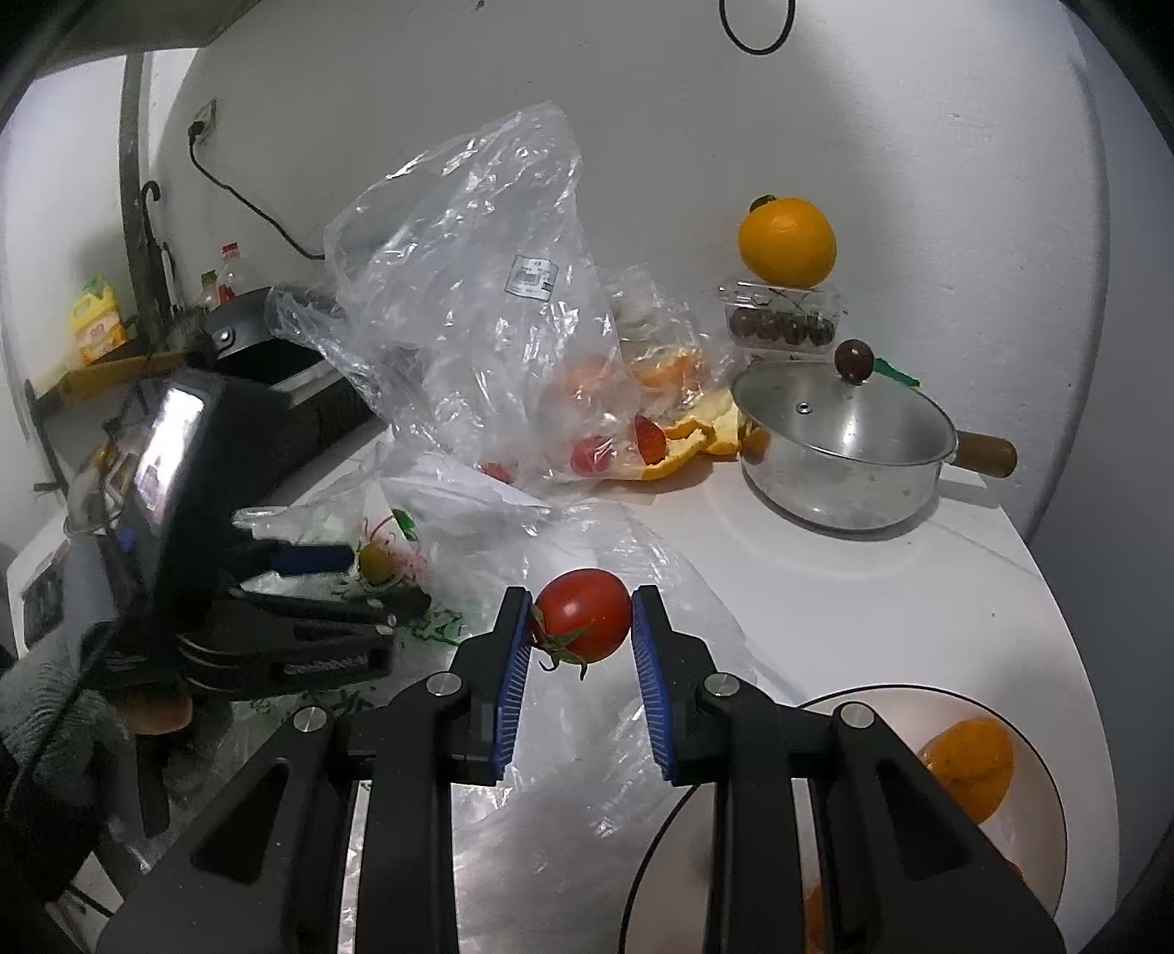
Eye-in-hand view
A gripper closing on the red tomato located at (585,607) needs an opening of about 27mm.
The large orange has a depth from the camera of 327mm.
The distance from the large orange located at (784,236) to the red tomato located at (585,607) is 374mm.
